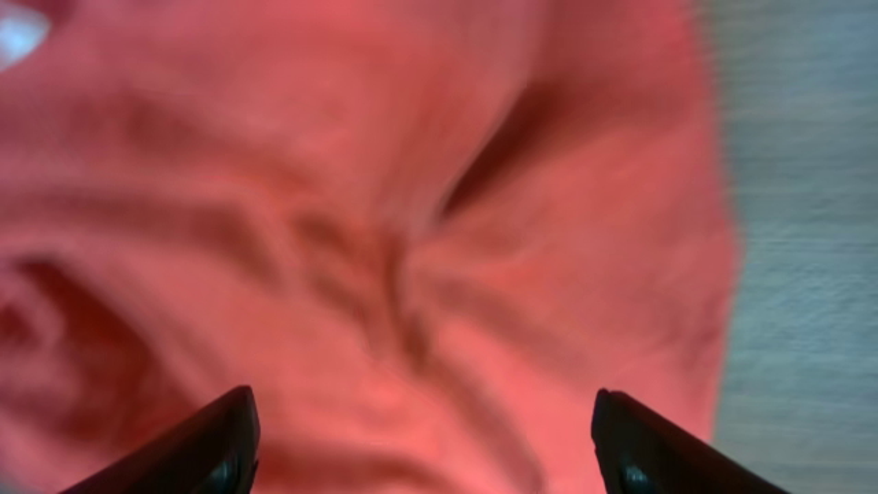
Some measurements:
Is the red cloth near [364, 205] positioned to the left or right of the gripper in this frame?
Easy: left.

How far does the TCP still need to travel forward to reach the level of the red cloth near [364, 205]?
0.057 meters or so.

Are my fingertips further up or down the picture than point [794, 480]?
The fingertips are further up in the picture.

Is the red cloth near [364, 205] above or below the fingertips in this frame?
In the frame, the red cloth near [364, 205] is above the fingertips.

